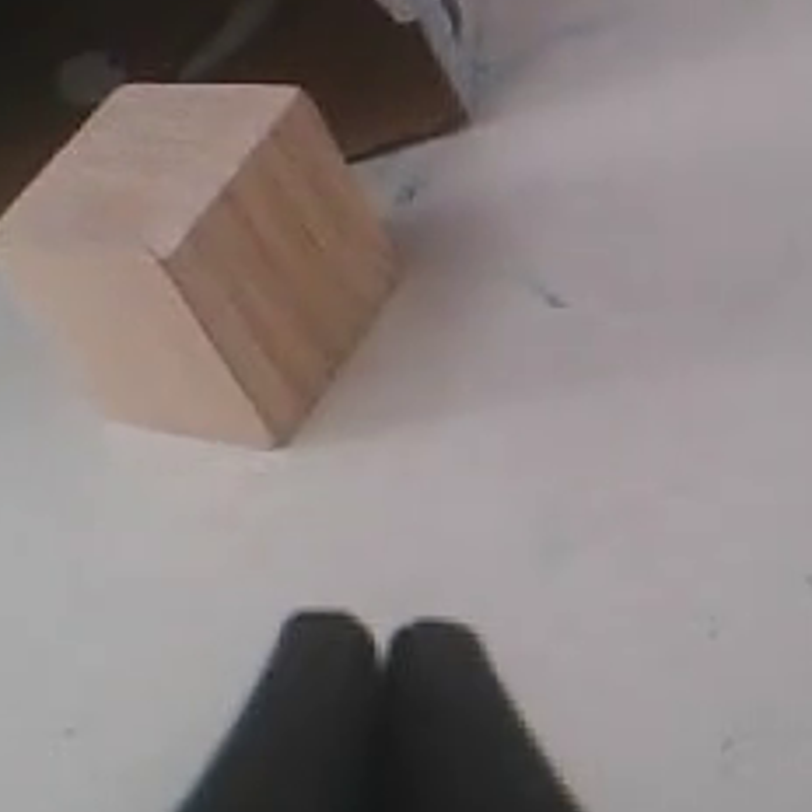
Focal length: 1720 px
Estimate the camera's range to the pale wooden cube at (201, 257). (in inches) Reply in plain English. The pale wooden cube at (201, 257) lies at roughly 14.6 inches from the camera.
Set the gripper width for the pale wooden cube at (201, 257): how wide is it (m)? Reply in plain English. In reality, the pale wooden cube at (201, 257) is 0.083 metres wide.
